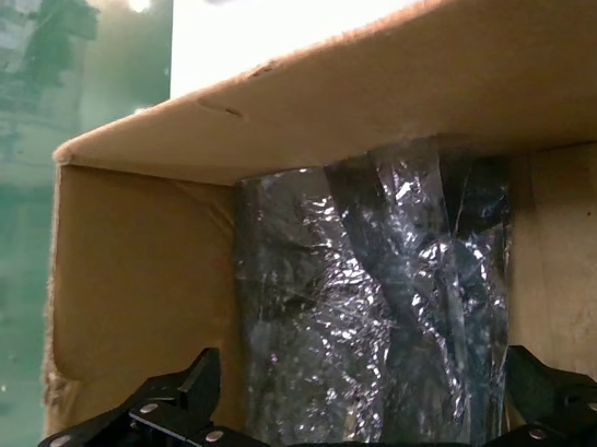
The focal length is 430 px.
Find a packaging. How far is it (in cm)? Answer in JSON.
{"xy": [378, 305], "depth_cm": 21.9}
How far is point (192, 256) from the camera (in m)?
0.253
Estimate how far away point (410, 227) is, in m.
0.204
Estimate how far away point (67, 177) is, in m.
0.202
